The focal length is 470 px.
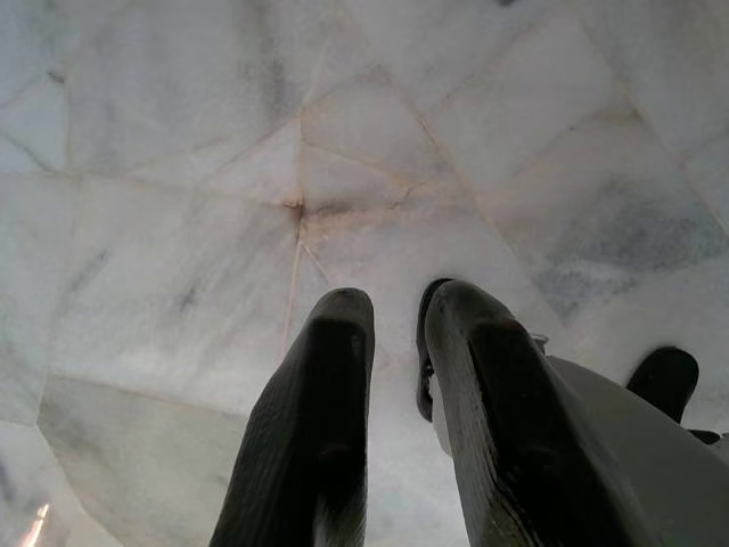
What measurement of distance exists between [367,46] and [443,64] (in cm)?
11.6

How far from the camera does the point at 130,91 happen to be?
728 millimetres

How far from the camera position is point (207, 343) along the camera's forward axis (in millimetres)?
703

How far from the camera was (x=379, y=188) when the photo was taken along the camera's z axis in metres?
0.675

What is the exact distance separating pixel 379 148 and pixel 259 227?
214 millimetres

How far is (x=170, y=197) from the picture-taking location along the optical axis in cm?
71.5

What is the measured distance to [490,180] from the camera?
25.82 inches

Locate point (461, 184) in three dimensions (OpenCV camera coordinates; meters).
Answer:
(0.135, -0.126, 0.660)

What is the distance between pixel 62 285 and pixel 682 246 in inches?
36.24

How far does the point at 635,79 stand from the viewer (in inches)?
25.14

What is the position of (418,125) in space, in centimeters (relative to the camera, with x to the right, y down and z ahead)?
(7.5, -21.2, 67.0)

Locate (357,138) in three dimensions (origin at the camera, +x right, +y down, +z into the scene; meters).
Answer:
(-0.014, -0.197, 0.682)

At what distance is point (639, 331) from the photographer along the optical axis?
2.069ft

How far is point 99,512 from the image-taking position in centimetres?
71.9

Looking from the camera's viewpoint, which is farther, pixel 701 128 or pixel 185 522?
pixel 185 522

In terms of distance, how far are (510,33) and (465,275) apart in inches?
13.85

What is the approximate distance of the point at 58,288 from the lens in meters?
0.732

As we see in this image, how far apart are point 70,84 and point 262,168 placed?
1.154 ft

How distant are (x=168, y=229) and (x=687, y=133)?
0.760 meters

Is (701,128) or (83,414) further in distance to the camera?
(83,414)
